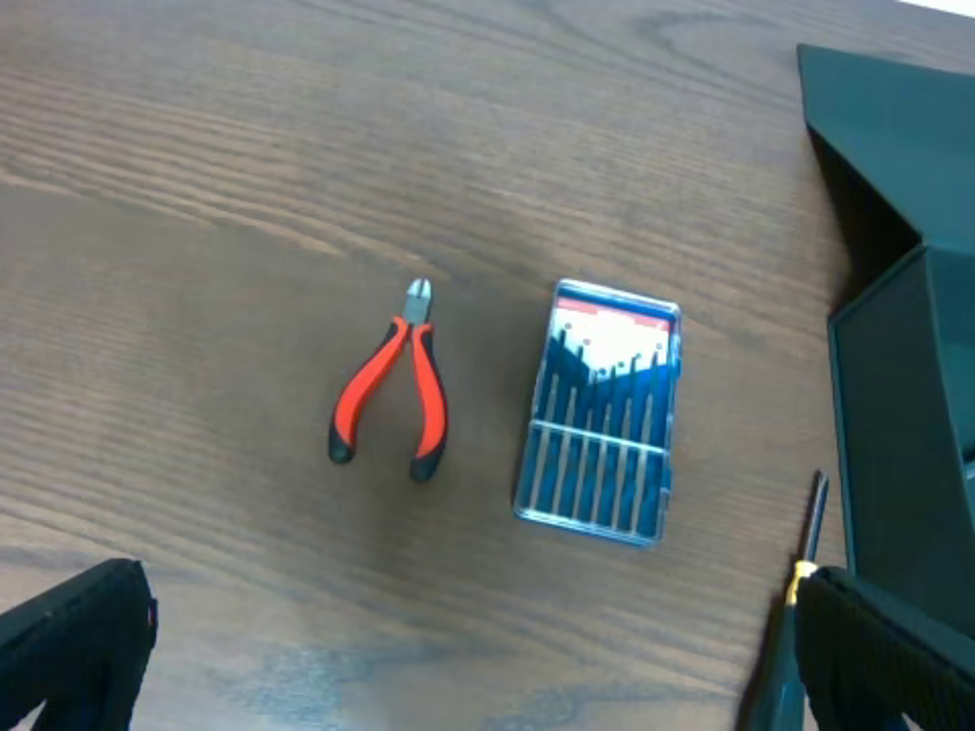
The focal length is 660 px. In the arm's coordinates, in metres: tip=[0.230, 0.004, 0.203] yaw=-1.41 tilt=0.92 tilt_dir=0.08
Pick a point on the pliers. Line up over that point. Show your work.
Pliers: at (411, 325)
Spot straight below the gripper: (420, 658)
Gap right in the picture ≈ -0.013 m
Gap up in the picture ≈ 0.160 m
Picture right, in the arm's axes = (cos(yaw), sin(yaw)) = (cos(-1.41), sin(-1.41)) = (0.160, -0.987)
Picture up, in the arm's axes = (-sin(yaw), cos(yaw)) = (0.987, 0.160)
Move = gap right · picture right + gap up · picture up = -0.013 · (0.160, -0.987) + 0.160 · (0.987, 0.160) = (0.156, 0.038) m
Target = tip + move = (0.230, 0.004) + (0.156, 0.038) = (0.386, 0.042) m
Distance to move = √(0.156² + 0.038²) = 0.161 m
Lined up before moving (within 0.02 m)? 0.161 ≥ 0.02, so no
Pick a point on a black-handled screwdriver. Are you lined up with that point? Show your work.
Black-handled screwdriver: at (781, 691)
Spot straight below the gripper: (420, 658)
Gap right in the picture ≈ 0.159 m
Gap up in the picture ≈ -0.013 m
Picture right, in the arm's axes = (cos(yaw), sin(yaw)) = (cos(-1.41), sin(-1.41)) = (0.160, -0.987)
Picture up, in the arm's axes = (-sin(yaw), cos(yaw)) = (0.987, 0.160)
Move = gap right · picture right + gap up · picture up = 0.159 · (0.160, -0.987) + (-0.013) · (0.987, 0.160) = (0.013, -0.159) m
Target = tip + move = (0.230, 0.004) + (0.013, -0.159) = (0.243, -0.155) m
Distance to move = √(0.013² + (-0.159)²) = 0.160 m
Lined up (within 0.02 m)? 0.160 ≥ 0.02, so no
